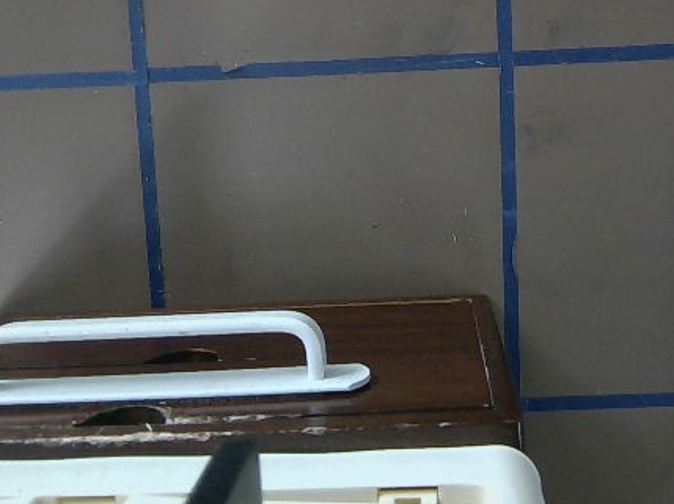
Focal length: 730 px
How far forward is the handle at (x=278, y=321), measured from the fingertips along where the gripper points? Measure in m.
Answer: Along the gripper's pointing direction, the handle at (x=278, y=321) lies ahead of the fingertips by 0.173 metres.
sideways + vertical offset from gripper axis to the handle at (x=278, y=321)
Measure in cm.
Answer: The in-plane displacement from the gripper axis to the handle at (x=278, y=321) amounts to 8.0 centimetres left and 2.2 centimetres down.
